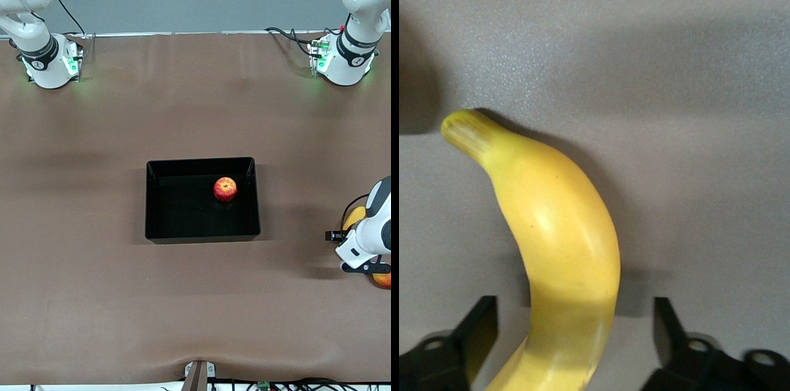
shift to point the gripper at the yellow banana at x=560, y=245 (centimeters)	left 0.2 / up 4.9
